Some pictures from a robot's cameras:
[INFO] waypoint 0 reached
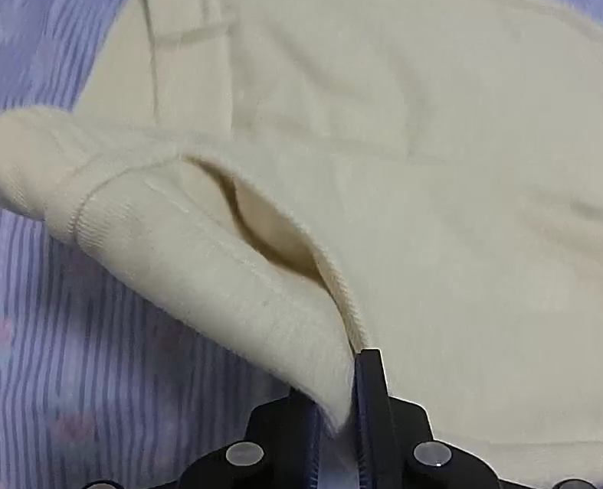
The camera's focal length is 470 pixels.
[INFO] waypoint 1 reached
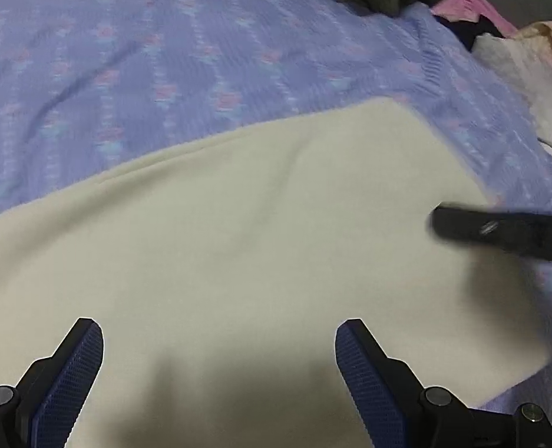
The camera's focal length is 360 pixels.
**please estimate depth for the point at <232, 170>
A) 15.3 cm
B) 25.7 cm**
B

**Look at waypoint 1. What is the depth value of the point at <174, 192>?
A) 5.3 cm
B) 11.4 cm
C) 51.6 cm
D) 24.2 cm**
D

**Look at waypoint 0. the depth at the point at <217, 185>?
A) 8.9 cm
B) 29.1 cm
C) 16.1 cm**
C

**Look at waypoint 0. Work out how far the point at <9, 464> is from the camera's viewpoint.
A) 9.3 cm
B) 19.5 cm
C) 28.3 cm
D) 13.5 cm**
B

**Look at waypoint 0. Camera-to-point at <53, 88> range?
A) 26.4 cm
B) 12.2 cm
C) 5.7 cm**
A

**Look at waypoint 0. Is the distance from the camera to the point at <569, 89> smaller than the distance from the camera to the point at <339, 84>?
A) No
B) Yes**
A

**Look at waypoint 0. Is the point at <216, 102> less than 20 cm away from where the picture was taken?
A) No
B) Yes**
A

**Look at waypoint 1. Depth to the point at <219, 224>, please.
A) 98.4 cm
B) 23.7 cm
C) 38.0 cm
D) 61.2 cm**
B

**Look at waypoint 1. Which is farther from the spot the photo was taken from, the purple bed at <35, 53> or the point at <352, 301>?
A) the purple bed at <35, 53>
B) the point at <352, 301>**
A

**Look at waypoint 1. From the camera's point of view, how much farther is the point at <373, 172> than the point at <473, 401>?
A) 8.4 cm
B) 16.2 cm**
A

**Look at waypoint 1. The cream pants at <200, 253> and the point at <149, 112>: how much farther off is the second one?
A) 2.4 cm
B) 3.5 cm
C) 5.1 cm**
C

